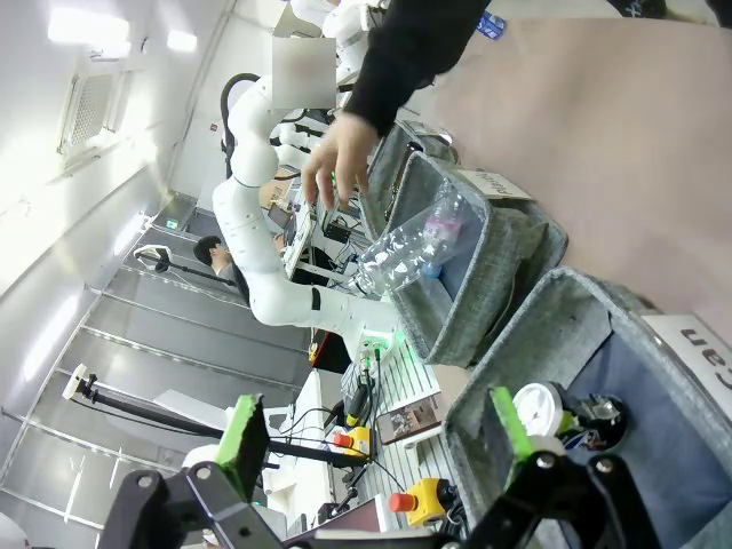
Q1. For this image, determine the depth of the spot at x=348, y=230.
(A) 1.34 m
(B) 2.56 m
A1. (B) 2.56 m

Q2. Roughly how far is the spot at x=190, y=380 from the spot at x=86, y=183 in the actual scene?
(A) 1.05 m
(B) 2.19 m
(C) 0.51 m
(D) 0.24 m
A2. (B) 2.19 m

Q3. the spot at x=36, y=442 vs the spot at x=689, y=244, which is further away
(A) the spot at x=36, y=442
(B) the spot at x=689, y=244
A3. (A) the spot at x=36, y=442

